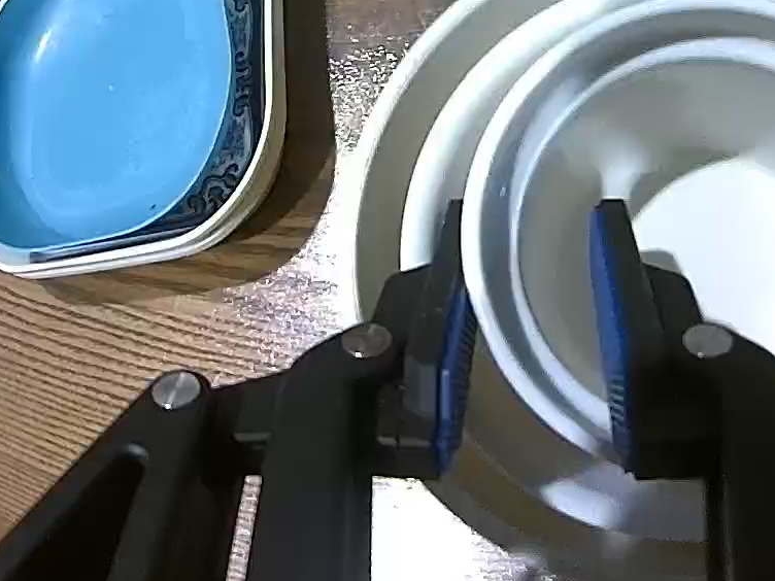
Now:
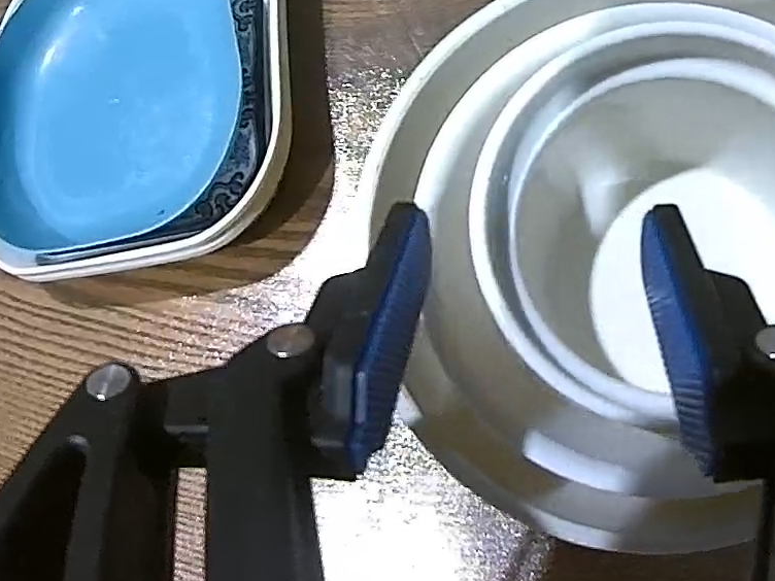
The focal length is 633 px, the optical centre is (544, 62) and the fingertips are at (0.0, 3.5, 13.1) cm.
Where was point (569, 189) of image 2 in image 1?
[588, 181]
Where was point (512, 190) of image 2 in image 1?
[515, 186]
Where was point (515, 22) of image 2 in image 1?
out of view
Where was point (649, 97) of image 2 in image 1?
[687, 76]
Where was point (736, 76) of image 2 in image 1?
out of view
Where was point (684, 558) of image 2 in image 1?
out of view
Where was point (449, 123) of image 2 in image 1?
[447, 110]
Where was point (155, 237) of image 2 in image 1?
[147, 233]
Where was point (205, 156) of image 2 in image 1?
[197, 146]
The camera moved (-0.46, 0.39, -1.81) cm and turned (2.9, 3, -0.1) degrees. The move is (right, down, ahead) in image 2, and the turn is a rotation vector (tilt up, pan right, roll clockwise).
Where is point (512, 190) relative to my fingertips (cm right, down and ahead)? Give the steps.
Match in image 1: (515, 186)
Lens distortion: small
Without the rotation = (515, 186) rotated by (-2.9, -3, 0.1) degrees = (481, 220)
Parallax in x = 481 - 512 = -31 px
Pixels from centre = 481 - 544 = -63 px
Depth = (focal length * move right - pixels from centre * move ahead) / parallax = (633 * (-0.46) - (-63) * (-1.81)) / (-31) = (-291.18 - 114.03) / (-31) = -405.21 / (-31) = 13.1 cm
Right of the camera = (x - centre x) * depth / focal length = (512 - 544) * 13.1 / 633 = -0.7 cm
Down from the camera = (y - centre y) * depth / focal length = (190 - 62) * 13.1 / 633 = 2.6 cm
Offset = (right, down, depth) - fingertips = (-0.7, 2.6, 13.1) - (0.0, 3.5, 13.1) = (-0.7, -0.9, 0.0) cm
Is that point where the fingertips would close? yes
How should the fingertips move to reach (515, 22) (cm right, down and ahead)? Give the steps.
Match in image 1: out of view, so can't triangulate
Estimated depth: about 15.5 cm
Right of the camera = (x - centre x) * depth / focal length = (515 - 544) * 15.5 / 633 = -0.7 cm
Down from the camera = (y - centre y) * depth / focal length = (22 - 62) * 15.5 / 633 = -1.0 cm
Offset = (right, down, depth) - fingertips = (-0.7, -1.0, 15.5) - (0.0, 3.5, 13.1) = (-0.7, -4.5, 2.4) cm
Is that point where the fingertips would close? no
